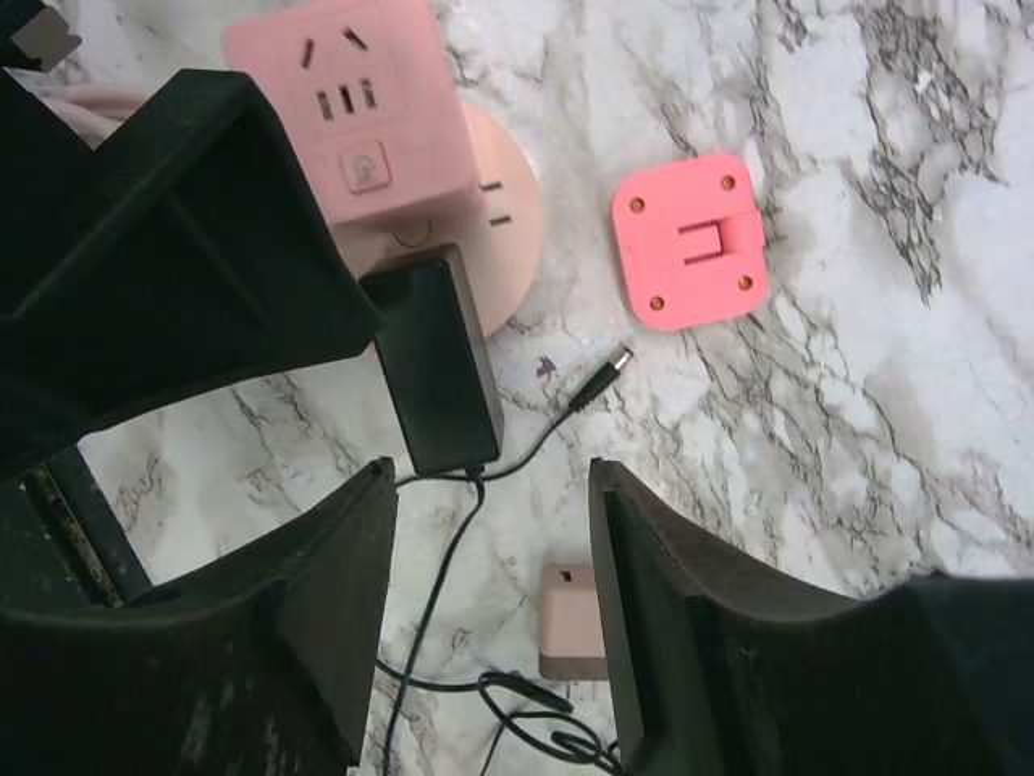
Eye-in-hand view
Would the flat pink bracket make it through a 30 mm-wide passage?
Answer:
nope
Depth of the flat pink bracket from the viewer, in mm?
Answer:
roughly 253 mm
